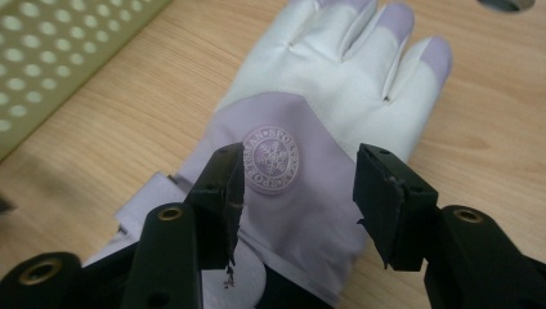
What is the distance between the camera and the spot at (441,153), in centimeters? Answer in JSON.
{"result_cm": 19.4}
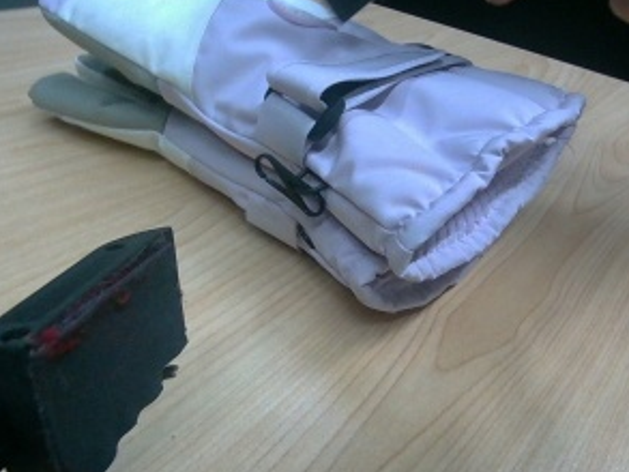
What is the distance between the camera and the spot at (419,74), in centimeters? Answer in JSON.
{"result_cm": 16.2}
